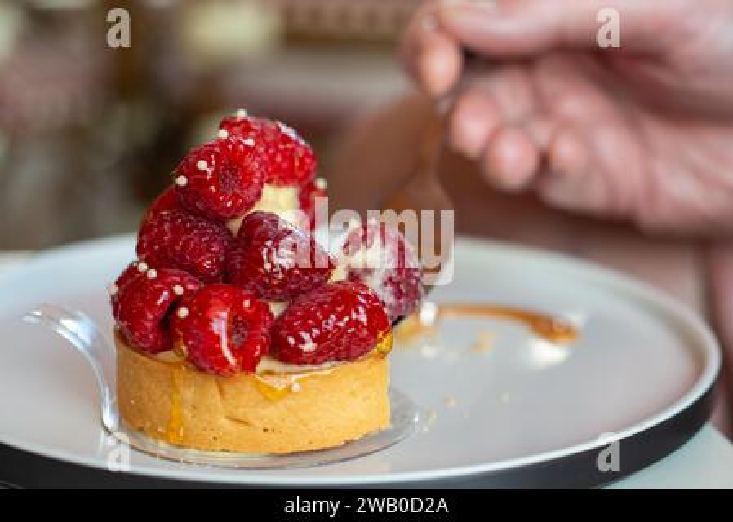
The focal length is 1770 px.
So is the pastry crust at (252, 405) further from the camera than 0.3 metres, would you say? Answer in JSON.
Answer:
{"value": true}
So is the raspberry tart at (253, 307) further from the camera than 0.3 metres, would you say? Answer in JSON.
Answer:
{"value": true}
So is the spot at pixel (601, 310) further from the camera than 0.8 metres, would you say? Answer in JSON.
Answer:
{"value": false}
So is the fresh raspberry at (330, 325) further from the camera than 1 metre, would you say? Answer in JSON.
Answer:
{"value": false}
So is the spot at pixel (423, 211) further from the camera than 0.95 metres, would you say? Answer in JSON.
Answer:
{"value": false}
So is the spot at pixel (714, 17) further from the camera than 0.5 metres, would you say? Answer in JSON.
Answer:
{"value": true}
